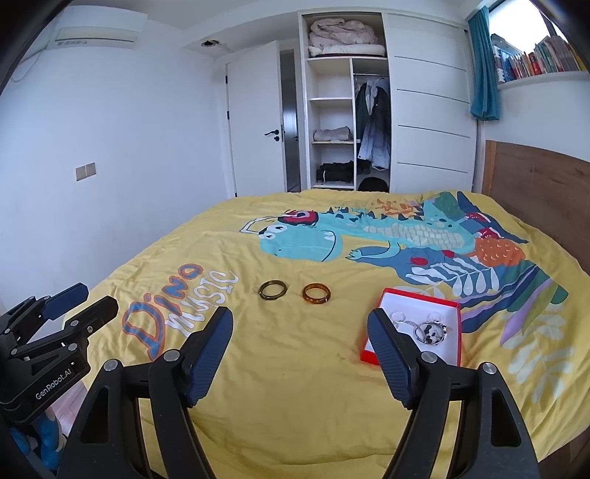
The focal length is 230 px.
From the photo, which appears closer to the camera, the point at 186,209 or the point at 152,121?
the point at 152,121

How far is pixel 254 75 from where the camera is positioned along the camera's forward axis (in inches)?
69.65

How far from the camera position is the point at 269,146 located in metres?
2.04

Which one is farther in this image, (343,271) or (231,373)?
(343,271)

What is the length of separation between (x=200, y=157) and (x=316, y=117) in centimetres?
125.9

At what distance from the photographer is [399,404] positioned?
29.5 centimetres

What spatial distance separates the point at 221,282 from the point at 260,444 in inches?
18.97

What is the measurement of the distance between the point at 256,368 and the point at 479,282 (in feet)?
2.17

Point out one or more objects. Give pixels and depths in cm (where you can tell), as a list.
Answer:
- dark green-brown bangle (273, 289)
- amber bangle (316, 293)
- red box (417, 328): 45.1 cm

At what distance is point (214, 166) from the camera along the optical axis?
2.35m

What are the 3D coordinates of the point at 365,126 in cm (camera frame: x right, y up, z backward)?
(52.4, 99.8, -156.7)

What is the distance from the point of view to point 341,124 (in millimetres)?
1918

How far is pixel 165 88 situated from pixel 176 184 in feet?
3.18

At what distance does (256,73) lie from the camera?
5.758 ft

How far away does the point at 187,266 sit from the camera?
735 mm

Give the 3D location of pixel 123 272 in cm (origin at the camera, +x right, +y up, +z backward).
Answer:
(-72.4, -8.6, -72.2)

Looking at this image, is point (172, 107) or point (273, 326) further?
point (172, 107)

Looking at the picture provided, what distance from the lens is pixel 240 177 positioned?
8.173ft
